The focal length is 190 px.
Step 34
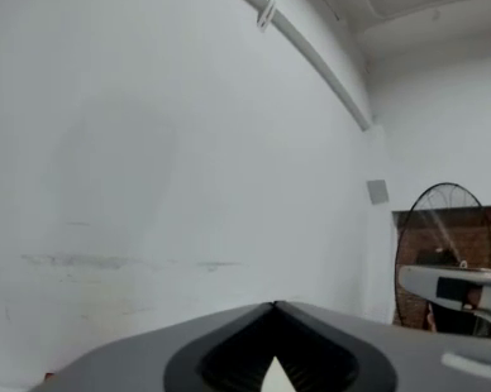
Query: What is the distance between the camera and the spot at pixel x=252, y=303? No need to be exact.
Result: About 53 cm.
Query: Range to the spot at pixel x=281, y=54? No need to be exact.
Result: About 79 cm.
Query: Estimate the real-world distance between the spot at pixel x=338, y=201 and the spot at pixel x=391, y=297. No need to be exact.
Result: About 101 cm.
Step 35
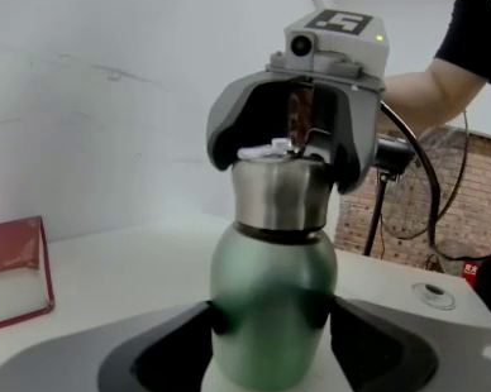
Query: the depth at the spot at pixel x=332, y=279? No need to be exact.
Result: About 9 cm.
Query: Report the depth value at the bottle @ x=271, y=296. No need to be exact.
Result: About 9 cm.
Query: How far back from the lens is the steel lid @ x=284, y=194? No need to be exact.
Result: About 9 cm.
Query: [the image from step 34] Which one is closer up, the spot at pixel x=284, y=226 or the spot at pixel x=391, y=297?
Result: The spot at pixel x=284, y=226.
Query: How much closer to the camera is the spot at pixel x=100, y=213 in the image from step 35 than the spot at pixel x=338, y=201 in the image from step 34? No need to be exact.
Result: 67 cm.
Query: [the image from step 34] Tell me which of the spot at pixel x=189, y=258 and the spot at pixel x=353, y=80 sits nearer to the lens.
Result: The spot at pixel x=189, y=258.
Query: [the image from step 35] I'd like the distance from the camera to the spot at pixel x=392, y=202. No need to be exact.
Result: About 128 cm.
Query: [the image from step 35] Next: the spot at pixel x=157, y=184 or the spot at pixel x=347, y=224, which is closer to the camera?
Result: The spot at pixel x=157, y=184.
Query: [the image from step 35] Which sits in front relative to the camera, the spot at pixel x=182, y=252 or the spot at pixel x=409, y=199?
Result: The spot at pixel x=182, y=252.
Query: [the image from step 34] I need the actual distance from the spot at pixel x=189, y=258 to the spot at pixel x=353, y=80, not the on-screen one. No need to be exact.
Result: About 180 cm.
